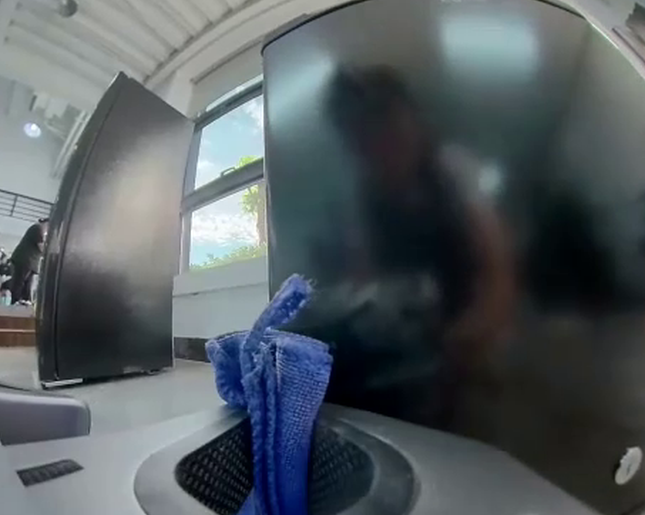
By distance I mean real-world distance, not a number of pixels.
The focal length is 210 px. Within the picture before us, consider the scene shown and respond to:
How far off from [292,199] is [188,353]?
3.199 ft

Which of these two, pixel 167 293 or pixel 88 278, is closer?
pixel 88 278

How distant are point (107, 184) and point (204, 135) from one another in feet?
4.848

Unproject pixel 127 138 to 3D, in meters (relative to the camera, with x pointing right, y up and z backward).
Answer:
(-0.634, 0.447, -0.521)

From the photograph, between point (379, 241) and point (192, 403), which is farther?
point (192, 403)

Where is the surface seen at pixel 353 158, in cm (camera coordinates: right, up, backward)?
(1.9, 5.6, -12.2)

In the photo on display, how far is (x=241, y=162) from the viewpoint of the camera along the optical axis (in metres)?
1.361

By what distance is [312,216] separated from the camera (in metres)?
0.123

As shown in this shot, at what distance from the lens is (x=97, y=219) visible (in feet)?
1.360

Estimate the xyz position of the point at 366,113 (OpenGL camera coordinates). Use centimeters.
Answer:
(2.9, 8.8, -12.5)

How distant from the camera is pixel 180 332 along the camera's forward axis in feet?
2.624

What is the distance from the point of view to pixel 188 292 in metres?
0.823

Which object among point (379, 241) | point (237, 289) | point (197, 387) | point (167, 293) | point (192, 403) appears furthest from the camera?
point (237, 289)

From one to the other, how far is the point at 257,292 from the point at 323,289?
65.7cm

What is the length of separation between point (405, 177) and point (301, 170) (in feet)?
0.197

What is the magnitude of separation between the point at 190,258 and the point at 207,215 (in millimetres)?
339

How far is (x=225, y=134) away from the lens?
1505 mm

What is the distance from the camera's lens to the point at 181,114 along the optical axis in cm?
76.0

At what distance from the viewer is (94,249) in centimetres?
39.7

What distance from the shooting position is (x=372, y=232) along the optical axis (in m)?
0.111

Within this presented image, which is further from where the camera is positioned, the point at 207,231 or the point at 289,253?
the point at 207,231

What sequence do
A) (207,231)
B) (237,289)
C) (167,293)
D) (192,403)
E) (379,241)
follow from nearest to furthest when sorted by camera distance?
(379,241) → (192,403) → (167,293) → (237,289) → (207,231)
